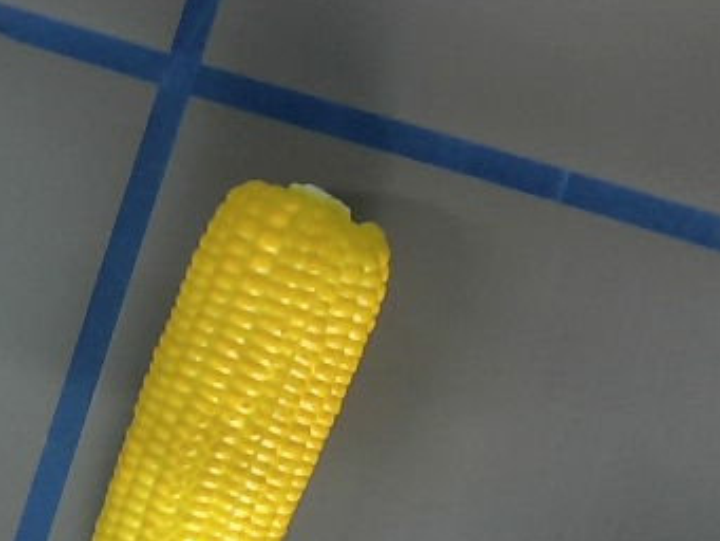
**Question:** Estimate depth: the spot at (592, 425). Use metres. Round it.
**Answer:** 0.28m

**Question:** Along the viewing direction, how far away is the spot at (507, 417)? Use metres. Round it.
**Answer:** 0.28m

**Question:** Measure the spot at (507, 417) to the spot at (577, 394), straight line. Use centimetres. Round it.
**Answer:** 2cm

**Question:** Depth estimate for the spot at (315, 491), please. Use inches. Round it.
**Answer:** 11in

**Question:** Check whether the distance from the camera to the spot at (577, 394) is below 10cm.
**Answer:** No

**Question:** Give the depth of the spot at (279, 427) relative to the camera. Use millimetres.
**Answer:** 242mm

